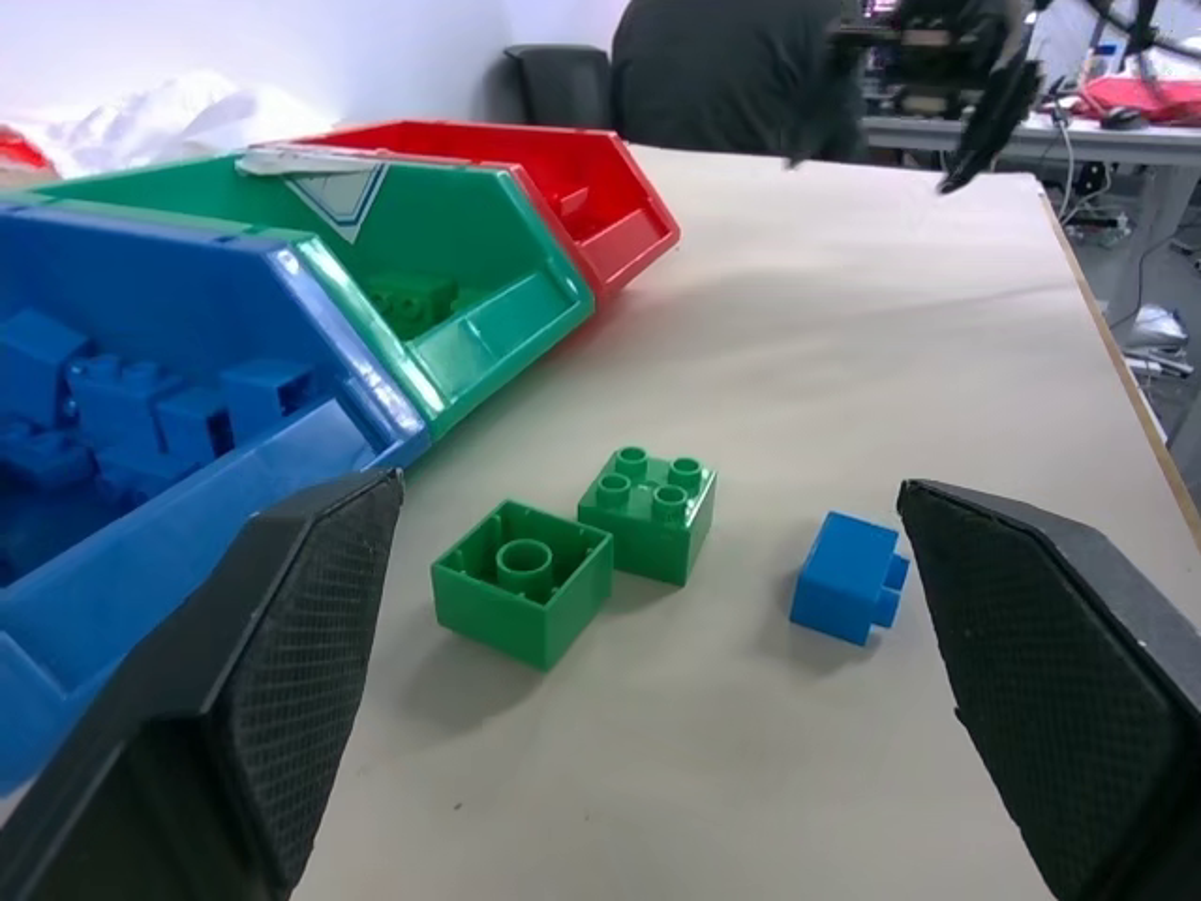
Estimate how far from the lens the green blocks is. No need to be exact. -> I'd estimate 173 millimetres.
Let's figure out how wide the green blocks is. No need to be exact. -> It's about 38 millimetres across.
The blue block width? No need to be exact. -> The blue block: about 24 millimetres.
If you stretched a string from the green blocks straight to the blue block, how long would it be? No need to be exact. -> I'd say 79 millimetres.
In this picture, how far from the camera is the blue block? No need to be exact. -> Roughly 180 millimetres from the viewpoint.
